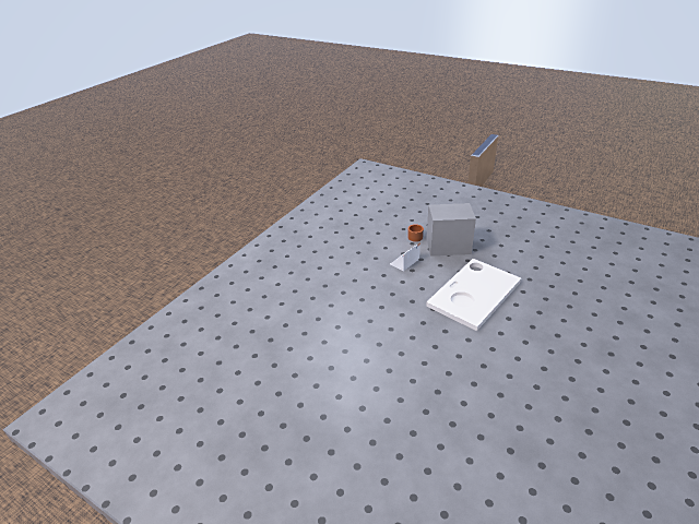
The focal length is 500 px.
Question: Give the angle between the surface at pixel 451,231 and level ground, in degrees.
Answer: 90 degrees

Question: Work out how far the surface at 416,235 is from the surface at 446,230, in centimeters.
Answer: 7.9 centimetres

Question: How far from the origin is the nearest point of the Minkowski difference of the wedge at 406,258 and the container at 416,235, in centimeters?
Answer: 4.1 centimetres

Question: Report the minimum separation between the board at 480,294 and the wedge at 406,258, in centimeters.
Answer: 8.5 centimetres

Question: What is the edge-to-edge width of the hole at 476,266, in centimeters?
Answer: 2.5 centimetres

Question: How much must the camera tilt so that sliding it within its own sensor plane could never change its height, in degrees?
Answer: 53 degrees

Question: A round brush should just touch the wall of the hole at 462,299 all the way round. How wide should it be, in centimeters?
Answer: 3.9 centimetres

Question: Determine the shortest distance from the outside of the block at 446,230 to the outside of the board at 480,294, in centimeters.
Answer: 2.6 centimetres

